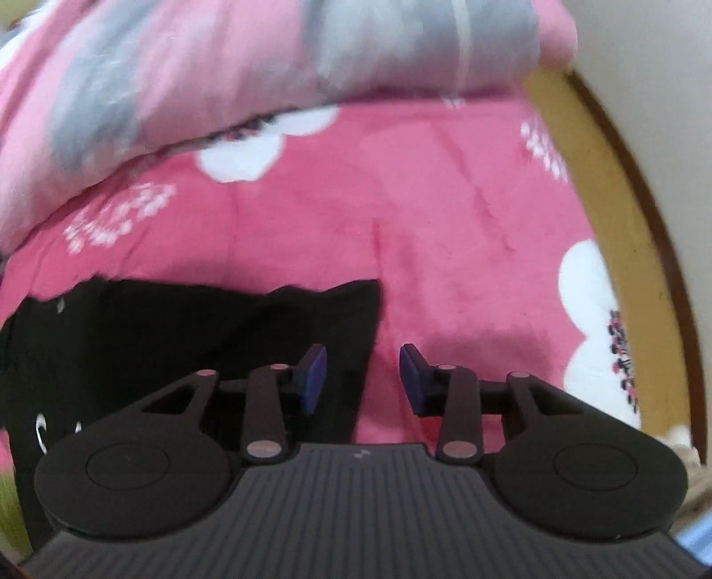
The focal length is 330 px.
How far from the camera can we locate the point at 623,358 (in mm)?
232

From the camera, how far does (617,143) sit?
82.3 centimetres

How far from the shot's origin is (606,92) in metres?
0.80

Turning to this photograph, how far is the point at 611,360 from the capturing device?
0.767 feet

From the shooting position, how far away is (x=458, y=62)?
240 millimetres

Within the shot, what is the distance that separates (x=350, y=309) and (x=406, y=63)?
0.720ft

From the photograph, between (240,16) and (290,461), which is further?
(240,16)

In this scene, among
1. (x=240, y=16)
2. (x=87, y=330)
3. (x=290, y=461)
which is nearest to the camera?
(x=290, y=461)

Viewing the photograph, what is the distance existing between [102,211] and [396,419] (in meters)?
0.41

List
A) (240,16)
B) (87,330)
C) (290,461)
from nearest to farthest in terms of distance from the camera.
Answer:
(290,461), (240,16), (87,330)

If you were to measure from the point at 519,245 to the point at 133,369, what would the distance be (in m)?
0.39

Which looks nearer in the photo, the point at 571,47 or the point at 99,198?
the point at 571,47

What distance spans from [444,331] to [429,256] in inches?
2.51

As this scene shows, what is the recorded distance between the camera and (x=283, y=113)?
314mm

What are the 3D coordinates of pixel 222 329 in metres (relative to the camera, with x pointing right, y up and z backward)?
(-0.120, -0.050, -0.264)

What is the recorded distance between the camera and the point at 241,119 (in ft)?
1.00

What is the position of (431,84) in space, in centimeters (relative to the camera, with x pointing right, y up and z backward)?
(6.8, 17.9, -27.4)

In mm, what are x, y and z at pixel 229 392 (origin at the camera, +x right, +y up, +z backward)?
(-34, -32, -77)

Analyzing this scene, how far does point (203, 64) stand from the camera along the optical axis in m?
0.23

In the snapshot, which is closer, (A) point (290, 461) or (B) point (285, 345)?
(A) point (290, 461)

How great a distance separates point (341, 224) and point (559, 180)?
233 mm

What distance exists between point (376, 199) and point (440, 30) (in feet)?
0.54

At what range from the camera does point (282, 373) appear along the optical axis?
0.09 metres
